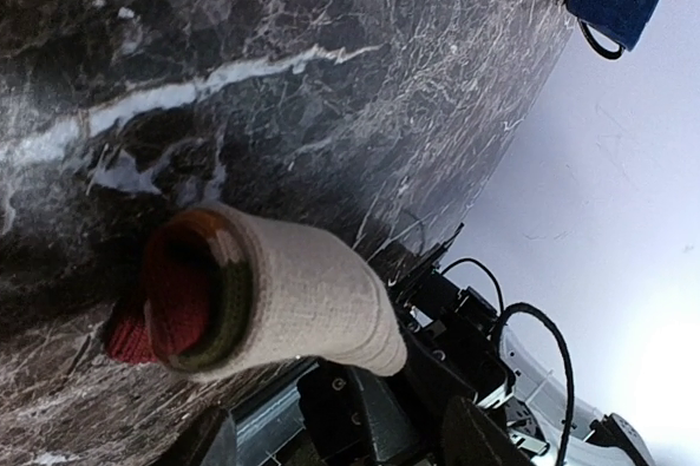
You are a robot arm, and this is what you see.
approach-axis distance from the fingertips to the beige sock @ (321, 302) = 1cm
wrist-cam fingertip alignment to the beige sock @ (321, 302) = 0cm left / 3cm up
